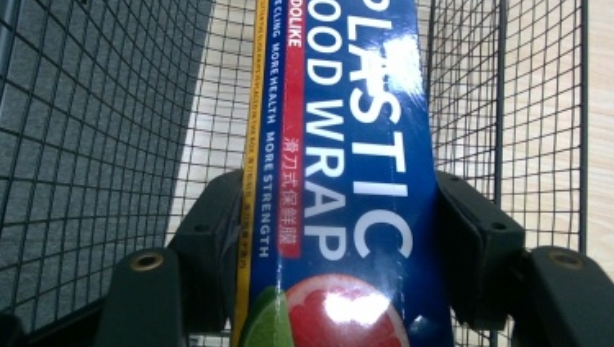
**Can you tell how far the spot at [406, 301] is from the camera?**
Somewhere near 7.9 centimetres.

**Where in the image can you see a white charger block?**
I don't see a white charger block.

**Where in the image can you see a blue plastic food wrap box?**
[346, 166]

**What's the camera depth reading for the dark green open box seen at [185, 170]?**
The camera can't see the dark green open box from here.

